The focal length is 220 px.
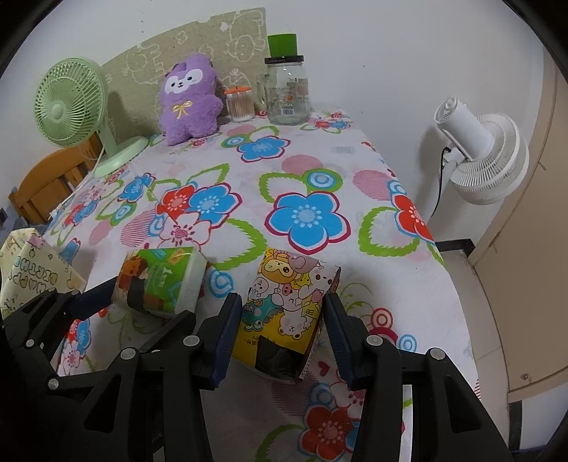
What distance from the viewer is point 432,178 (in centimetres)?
62.5

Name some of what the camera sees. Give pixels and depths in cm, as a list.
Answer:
- yellow cartoon tissue pack [286,309]: 11.6 cm

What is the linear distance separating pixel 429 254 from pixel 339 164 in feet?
0.546

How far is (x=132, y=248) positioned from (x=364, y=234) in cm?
24.7

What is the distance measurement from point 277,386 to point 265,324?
0.048 meters

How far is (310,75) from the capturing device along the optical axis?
40.8 cm

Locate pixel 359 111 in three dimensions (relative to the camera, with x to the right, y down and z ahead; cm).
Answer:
(20.4, -34.9, 47.7)

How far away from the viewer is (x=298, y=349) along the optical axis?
105mm

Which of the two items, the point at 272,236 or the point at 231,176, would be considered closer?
the point at 272,236

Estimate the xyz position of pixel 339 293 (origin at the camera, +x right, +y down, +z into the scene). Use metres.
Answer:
(0.043, 0.038, 0.157)

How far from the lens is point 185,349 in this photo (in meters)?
0.070

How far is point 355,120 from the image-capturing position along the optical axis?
0.498 metres

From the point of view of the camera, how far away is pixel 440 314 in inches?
5.27

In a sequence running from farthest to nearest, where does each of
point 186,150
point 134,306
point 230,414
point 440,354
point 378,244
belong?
point 186,150 > point 378,244 > point 134,306 > point 230,414 > point 440,354

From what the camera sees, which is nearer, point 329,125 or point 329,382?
point 329,382

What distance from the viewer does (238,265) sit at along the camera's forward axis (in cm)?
18.2

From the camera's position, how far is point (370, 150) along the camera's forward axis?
29.7 centimetres

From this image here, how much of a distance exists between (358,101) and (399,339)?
0.556 meters
